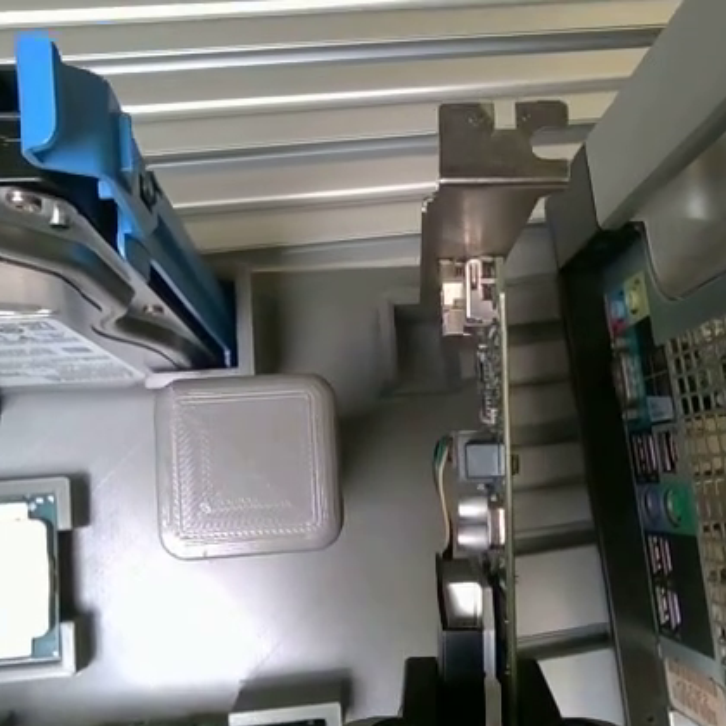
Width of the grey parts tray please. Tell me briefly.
That'd be about 2.9cm.
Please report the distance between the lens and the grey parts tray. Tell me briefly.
Somewhere near 11.0cm.
